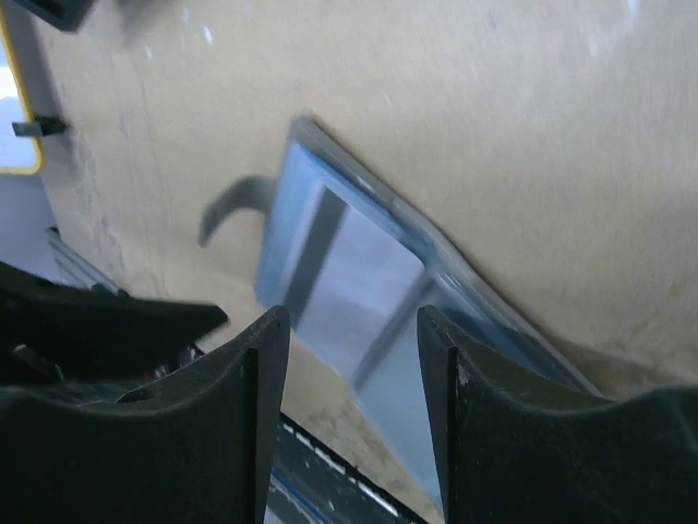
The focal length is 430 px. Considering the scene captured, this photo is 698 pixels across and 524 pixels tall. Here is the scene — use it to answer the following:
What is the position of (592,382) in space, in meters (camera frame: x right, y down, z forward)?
(0.074, 0.036, 0.132)

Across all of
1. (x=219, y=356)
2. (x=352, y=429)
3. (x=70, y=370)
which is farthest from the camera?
(x=352, y=429)

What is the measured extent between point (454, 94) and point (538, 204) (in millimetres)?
43

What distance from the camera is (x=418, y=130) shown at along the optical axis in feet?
0.48

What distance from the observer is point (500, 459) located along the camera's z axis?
0.06 meters

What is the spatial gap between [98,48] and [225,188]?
0.17 m

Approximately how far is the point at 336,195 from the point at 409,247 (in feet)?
0.11

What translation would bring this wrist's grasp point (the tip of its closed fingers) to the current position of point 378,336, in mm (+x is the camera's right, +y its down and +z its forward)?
(11, 13, 32)

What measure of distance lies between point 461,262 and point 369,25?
8.8cm

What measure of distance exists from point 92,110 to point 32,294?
9.32 inches

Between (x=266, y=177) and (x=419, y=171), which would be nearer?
(x=419, y=171)

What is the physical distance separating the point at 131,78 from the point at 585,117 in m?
0.29

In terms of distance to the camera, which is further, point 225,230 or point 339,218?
point 225,230

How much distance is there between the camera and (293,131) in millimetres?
190

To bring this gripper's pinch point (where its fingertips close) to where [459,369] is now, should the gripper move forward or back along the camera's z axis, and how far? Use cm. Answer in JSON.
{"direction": "back", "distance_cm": 5.9}

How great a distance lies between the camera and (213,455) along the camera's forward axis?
70 millimetres

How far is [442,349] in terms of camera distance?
0.11m

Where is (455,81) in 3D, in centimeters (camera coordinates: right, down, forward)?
(3.0, -5.7, 13.1)

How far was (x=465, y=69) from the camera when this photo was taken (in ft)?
0.42

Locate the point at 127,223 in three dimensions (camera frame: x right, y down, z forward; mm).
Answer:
(-209, -41, 388)

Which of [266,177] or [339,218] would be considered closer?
[339,218]

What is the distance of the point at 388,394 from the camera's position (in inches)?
7.68

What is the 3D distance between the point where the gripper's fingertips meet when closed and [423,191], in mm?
50

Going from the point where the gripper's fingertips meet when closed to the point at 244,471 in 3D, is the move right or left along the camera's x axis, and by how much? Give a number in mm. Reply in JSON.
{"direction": "left", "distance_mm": 22}

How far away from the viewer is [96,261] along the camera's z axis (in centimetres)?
51.1

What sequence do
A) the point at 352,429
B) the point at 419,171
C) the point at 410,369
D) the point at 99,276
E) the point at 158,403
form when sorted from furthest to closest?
the point at 99,276 → the point at 352,429 → the point at 410,369 → the point at 419,171 → the point at 158,403

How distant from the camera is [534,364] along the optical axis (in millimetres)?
137
